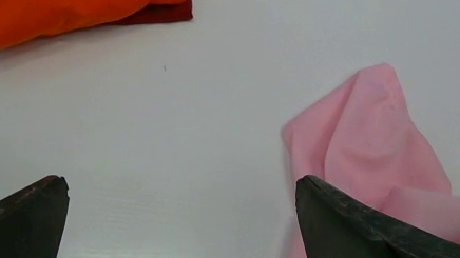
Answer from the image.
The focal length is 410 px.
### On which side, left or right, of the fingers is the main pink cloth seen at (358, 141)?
right

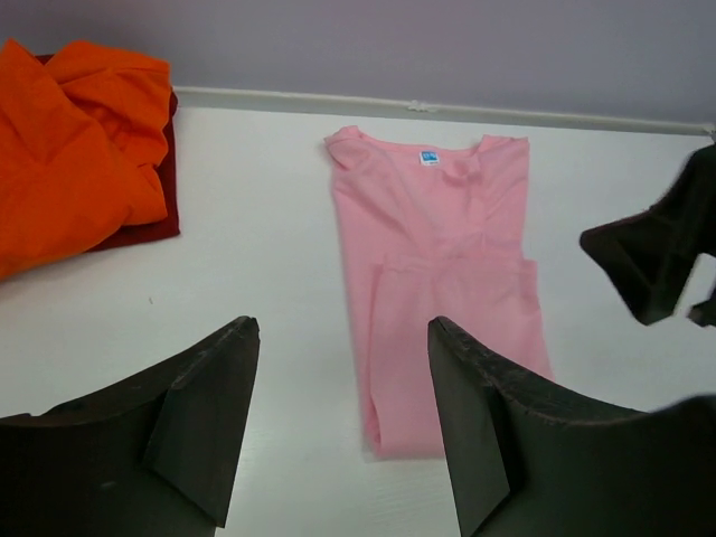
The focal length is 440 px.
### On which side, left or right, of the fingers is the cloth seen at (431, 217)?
right

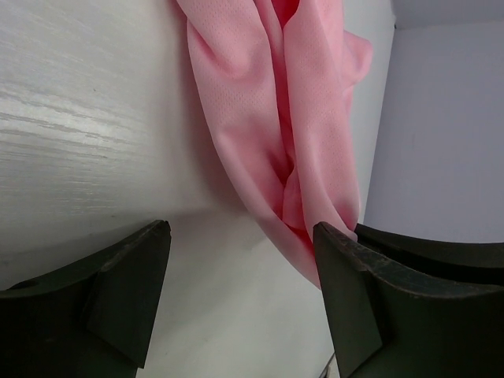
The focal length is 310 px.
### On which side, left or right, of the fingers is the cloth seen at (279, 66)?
right

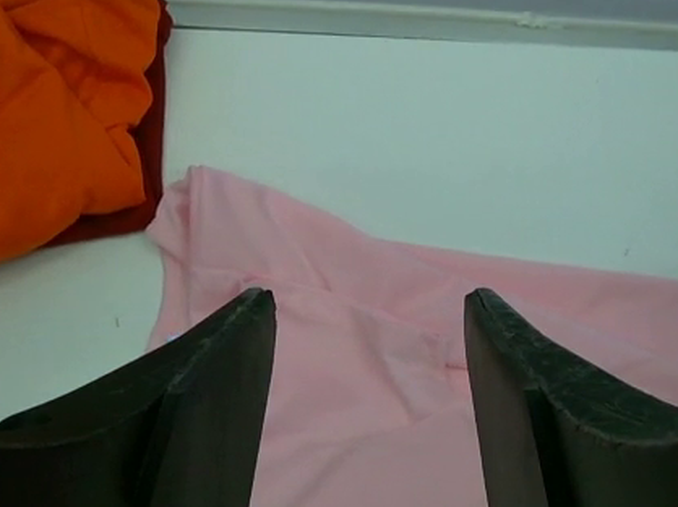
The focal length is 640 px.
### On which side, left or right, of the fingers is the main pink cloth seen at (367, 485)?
left

